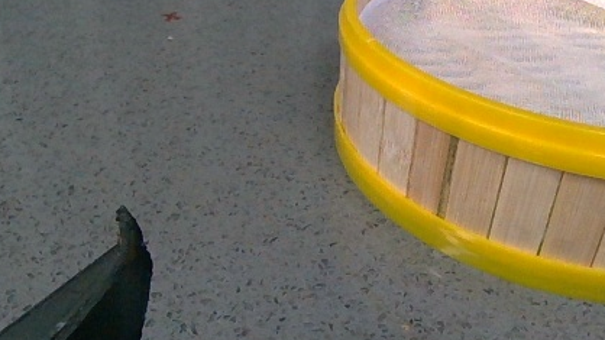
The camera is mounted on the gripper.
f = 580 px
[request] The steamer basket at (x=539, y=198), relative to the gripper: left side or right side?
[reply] right
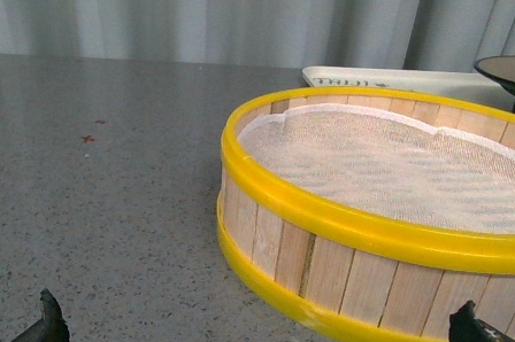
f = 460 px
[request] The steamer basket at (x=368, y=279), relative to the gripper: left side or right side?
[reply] right
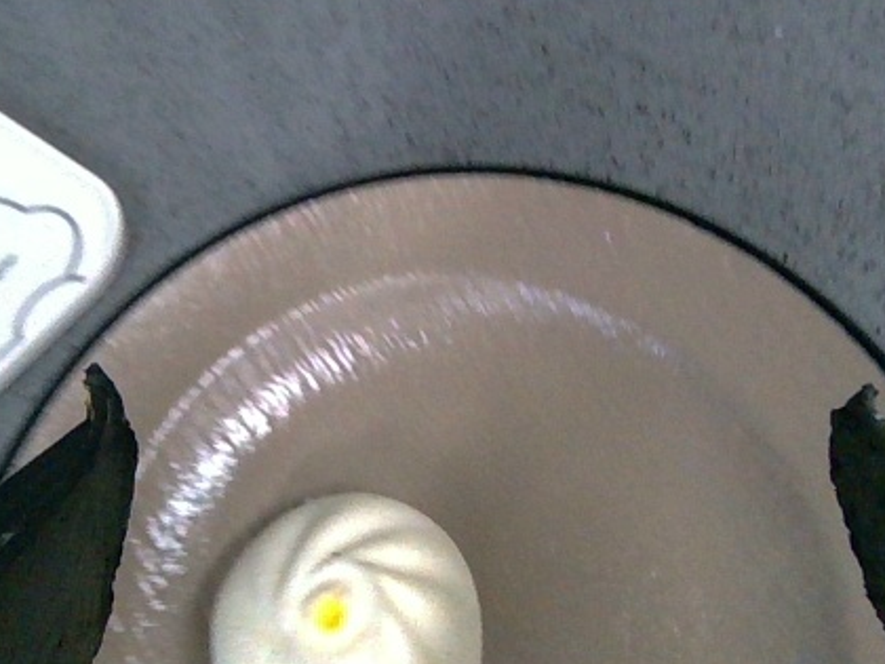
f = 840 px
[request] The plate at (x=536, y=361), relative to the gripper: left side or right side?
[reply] right
